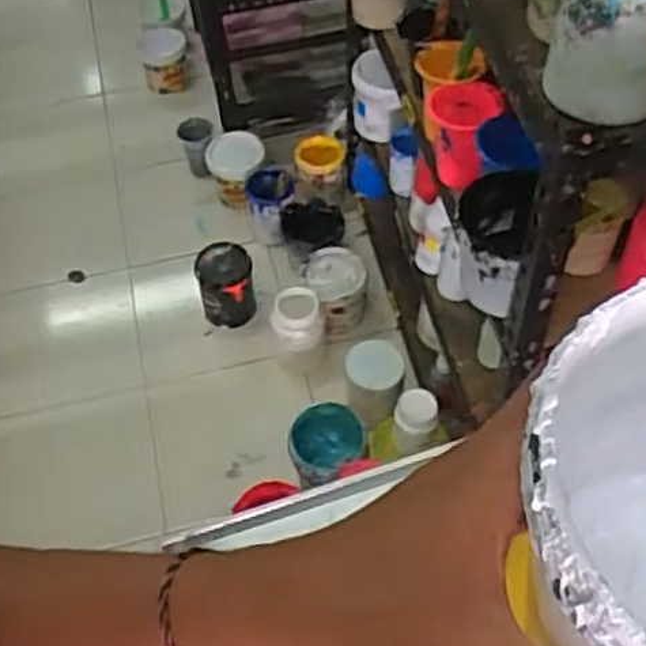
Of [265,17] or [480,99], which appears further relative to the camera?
[265,17]

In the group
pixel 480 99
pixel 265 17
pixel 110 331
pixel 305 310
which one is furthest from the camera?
pixel 265 17

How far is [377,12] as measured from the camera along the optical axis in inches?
49.80

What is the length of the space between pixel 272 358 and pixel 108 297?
0.37 m

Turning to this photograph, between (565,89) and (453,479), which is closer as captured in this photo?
(453,479)

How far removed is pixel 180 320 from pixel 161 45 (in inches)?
30.25

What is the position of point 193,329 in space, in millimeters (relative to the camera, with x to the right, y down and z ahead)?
(-250, 11, 1666)

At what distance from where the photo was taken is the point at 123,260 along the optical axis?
1916 millimetres

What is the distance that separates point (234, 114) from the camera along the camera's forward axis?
5.934ft

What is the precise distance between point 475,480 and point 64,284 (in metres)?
1.59

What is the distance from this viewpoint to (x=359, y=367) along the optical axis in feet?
4.80

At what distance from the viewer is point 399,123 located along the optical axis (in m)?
1.38

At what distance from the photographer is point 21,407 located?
157.7 centimetres

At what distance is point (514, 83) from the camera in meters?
0.80

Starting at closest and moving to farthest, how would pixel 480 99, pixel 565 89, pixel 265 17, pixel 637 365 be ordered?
1. pixel 637 365
2. pixel 565 89
3. pixel 480 99
4. pixel 265 17

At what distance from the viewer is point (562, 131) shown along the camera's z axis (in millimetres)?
704

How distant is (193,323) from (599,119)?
42.43 inches

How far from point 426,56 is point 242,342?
0.77 metres

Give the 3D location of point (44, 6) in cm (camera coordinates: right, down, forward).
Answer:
(-74.8, -84.9, 222.0)

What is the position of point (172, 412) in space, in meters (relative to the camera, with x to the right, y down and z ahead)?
(-0.270, 0.158, 1.550)

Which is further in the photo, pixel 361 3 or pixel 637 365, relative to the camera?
pixel 361 3

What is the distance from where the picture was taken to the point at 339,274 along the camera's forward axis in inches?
62.31

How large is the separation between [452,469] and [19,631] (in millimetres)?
168
